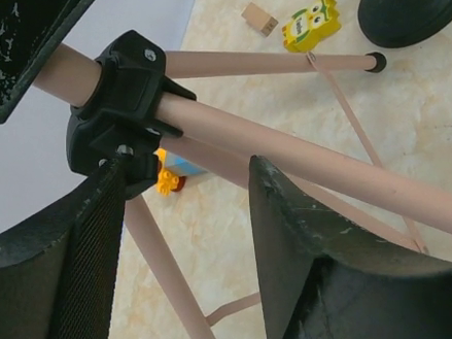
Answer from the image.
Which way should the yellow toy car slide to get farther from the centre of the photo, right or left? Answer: Right
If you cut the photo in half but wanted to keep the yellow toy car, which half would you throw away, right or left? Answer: Left
